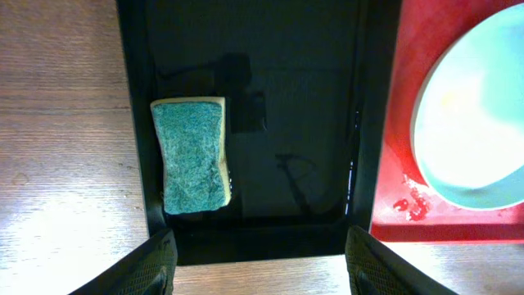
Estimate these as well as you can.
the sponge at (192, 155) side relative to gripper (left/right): left
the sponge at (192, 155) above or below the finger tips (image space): above
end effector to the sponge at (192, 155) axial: 11.1 centimeters
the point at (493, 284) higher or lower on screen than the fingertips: lower
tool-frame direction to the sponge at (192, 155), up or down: down
